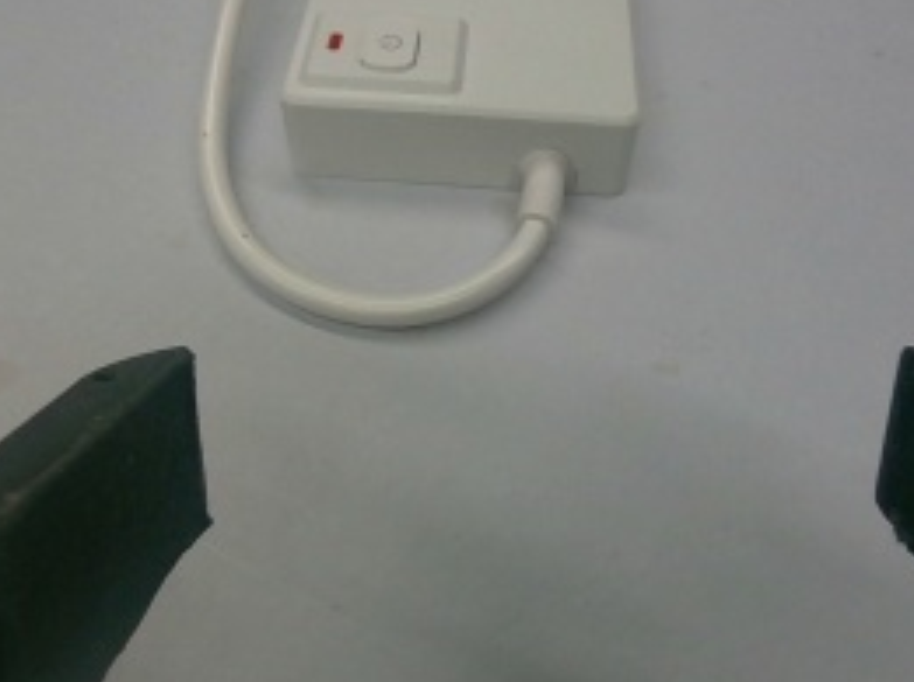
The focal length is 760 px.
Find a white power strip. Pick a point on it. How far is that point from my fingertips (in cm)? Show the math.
Where the fingertips would meet: pixel (528, 375), depth ≈ 11.2 cm
White power strip: pixel (460, 71), depth ≈ 18.3 cm
Forward = object depth - fingertip depth = 18.3 - 11.2 = 7.1 cm
Right of the fingertips ≈ -1.1 cm
Down from the fingertips ≈ -6.9 cm
Straight-line distance = sqrt(forward^2 + right^2 + down^2) = sqrt(7.1^2 + (-1.1)^2 + (-6.9)^2) = 10.0 cm
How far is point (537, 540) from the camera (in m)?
0.147
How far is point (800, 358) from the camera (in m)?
0.172
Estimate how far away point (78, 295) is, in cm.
17.4
